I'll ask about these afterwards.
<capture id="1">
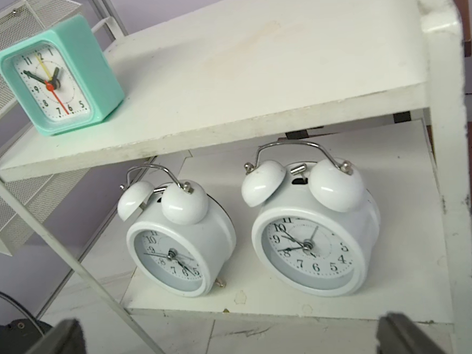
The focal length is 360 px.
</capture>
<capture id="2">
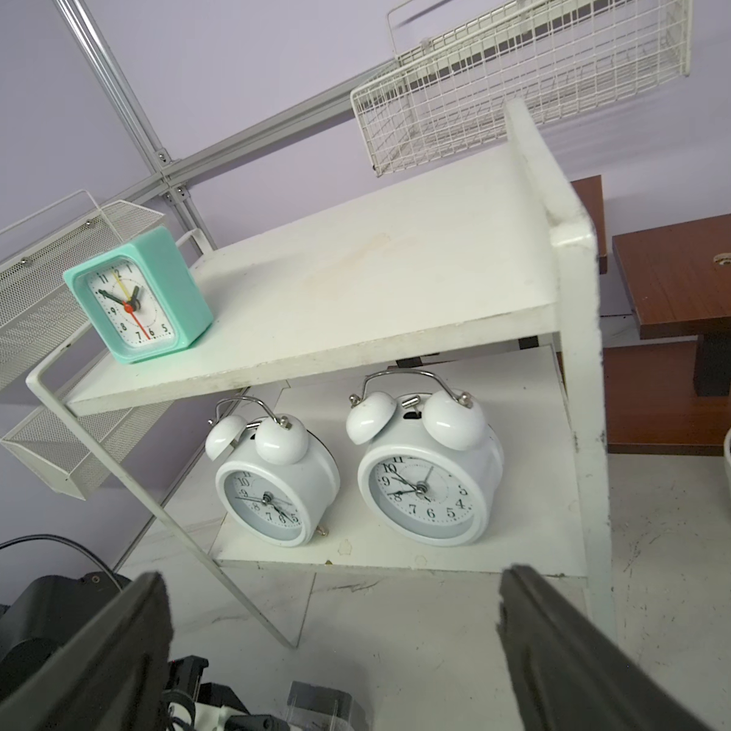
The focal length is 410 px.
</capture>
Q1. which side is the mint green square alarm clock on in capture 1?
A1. Left

